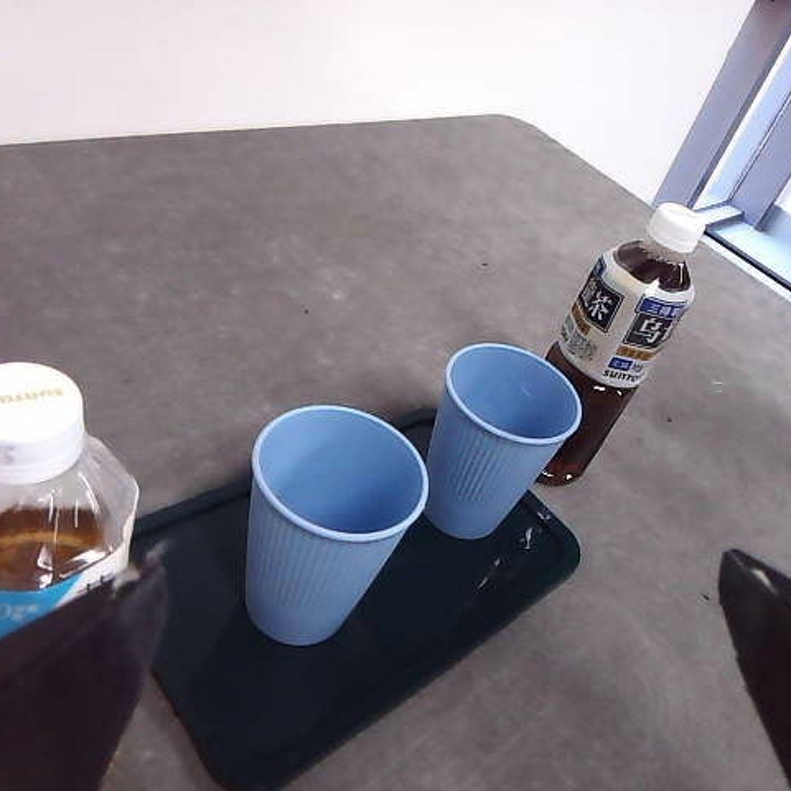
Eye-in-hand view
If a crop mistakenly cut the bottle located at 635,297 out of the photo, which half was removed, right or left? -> Right
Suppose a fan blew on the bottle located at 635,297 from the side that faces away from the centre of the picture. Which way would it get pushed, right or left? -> Left
